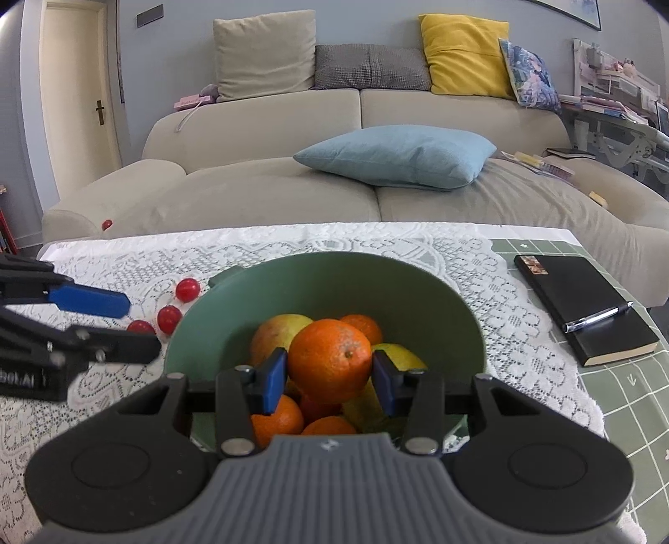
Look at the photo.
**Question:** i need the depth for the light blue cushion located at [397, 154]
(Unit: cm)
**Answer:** 64.6

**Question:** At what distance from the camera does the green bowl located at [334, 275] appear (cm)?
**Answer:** 26.9

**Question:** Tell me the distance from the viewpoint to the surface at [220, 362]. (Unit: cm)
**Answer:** 23.0

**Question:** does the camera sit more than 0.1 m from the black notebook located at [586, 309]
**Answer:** Yes.

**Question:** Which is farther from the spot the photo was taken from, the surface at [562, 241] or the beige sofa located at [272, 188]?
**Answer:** beige sofa located at [272, 188]

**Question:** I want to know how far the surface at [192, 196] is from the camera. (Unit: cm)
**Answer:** 74.3

